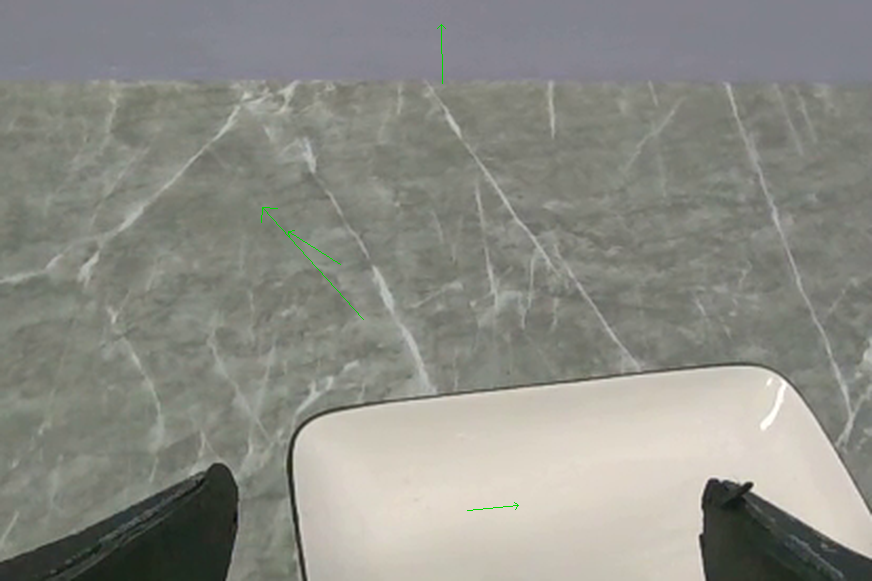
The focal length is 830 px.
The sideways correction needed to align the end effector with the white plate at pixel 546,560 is 25 millimetres to the right.
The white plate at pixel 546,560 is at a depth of 345 millimetres.
